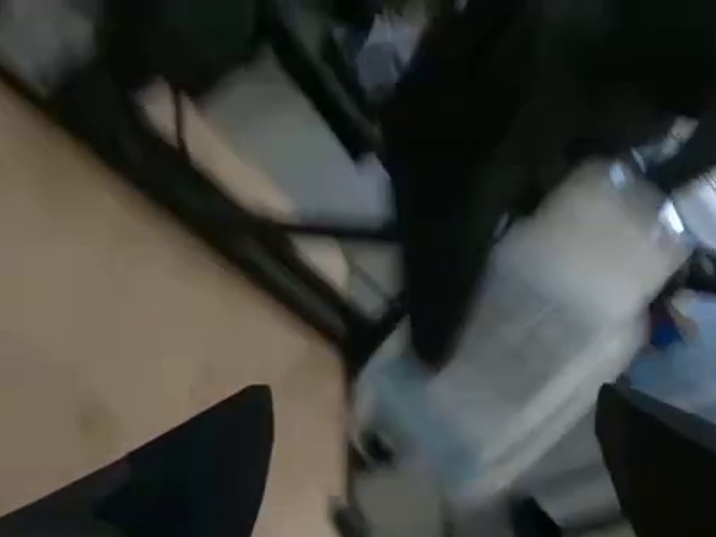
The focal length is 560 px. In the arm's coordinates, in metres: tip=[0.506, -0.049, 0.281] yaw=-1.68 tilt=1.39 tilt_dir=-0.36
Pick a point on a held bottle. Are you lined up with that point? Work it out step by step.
Held bottle: at (555, 327)
Spot straight below the gripper: left of the picture
Offset right in the picture ≈ 0.035 m
Offset up in the picture ≈ 0.047 m
Picture right, in the arm's axes = (cos(yaw), sin(yaw)) = (cos(-1.68), sin(-1.68)) = (-0.109, -0.994)
Picture up, in the arm's axes = (-sin(yaw), cos(yaw)) = (0.994, -0.109)
Move = offset right × picture right + offset up × picture up = 0.035 × (-0.109, -0.994) + 0.047 × (0.994, -0.109) = (0.043, -0.040) m
Goal = tip + move = (0.506, -0.049) + (0.043, -0.040) = (0.549, -0.089) m
Length of the move = √(0.043² + (-0.040)²) = 0.059 m
Lined up (within 0.02 m)? 0.059 ≥ 0.02, so no
